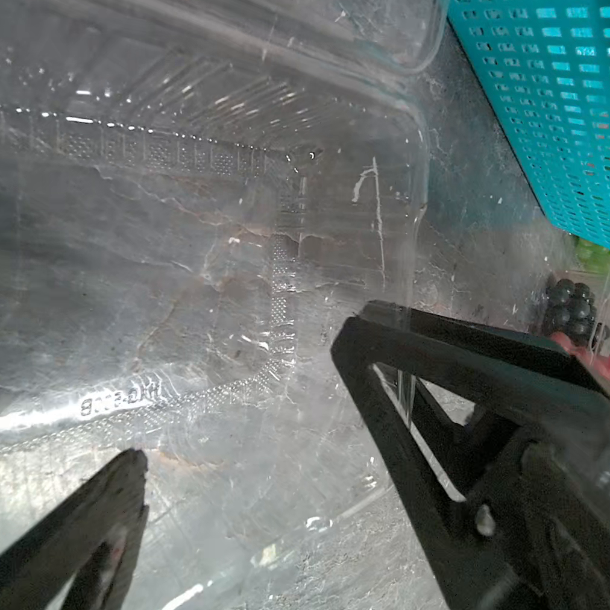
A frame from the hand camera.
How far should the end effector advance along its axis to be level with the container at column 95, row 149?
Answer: 0.056 meters more.
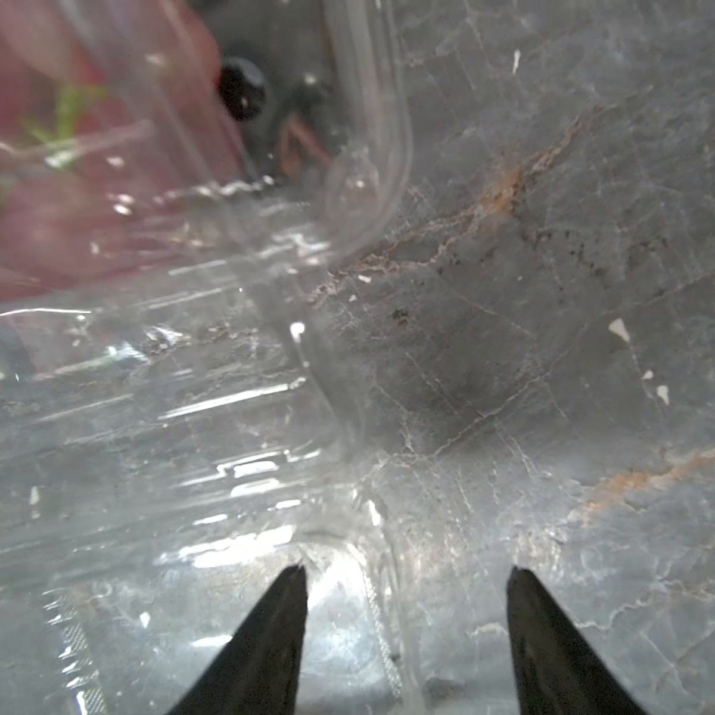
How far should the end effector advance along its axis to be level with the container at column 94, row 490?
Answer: 0.053 meters more.
